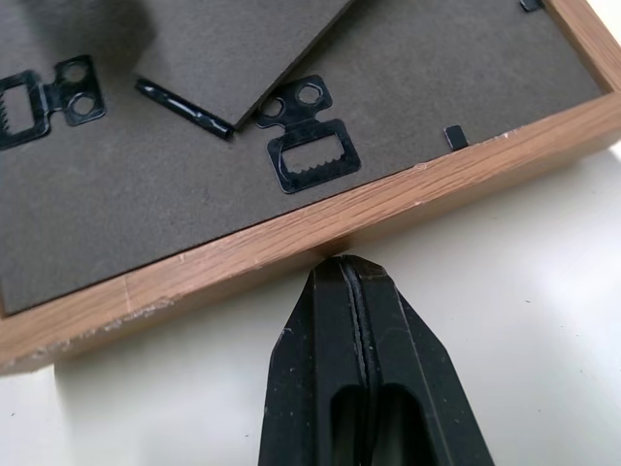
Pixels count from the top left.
Is distance camera to the surface at <491, 23> smaller than 0.3 meters? (Y/N)

Y

Could you work out the distance between the surface at <491, 23> and the fold-out stand at <233, 49>?

My estimate is 0.074 meters.

How far off is the fold-out stand at <233, 49> from whoever took this picture?

Close to 0.099 meters.

So how far away from us is the surface at <345, 123> in this picture?

Somewhere near 0.096 meters.

Estimate the camera's range to the surface at <504, 240>.

The camera is 0.109 meters from the surface at <504, 240>.

Compute the depth of the surface at <571, 102> in camera coordinates.

0.100 meters from the camera.

please estimate depth for the surface at <577, 22>

Depth: 0.104 meters.

Could you estimate how far the surface at <419, 130> is from the camera?

Looks like 0.095 meters.

